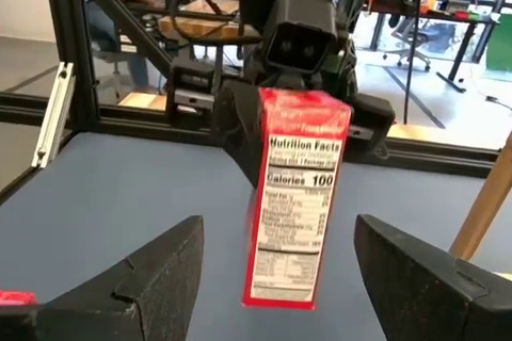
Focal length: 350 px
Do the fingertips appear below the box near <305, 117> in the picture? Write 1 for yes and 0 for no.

1.

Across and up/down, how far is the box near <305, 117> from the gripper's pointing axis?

1.2 cm right / 2.5 cm up.

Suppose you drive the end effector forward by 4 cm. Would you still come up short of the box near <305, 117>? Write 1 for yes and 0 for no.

1

